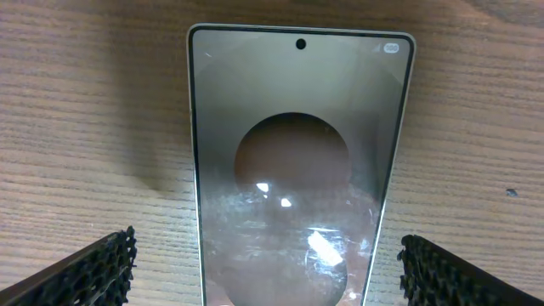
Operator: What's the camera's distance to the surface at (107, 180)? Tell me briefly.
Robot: Looking through the camera, the surface at (107, 180) is about 11.8 cm away.
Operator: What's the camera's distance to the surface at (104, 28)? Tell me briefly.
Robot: Looking through the camera, the surface at (104, 28) is about 9.9 cm away.
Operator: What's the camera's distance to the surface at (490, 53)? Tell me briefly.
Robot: Looking through the camera, the surface at (490, 53) is about 10.3 cm away.
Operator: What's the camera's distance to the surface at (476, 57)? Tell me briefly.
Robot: Looking through the camera, the surface at (476, 57) is about 10.3 cm away.
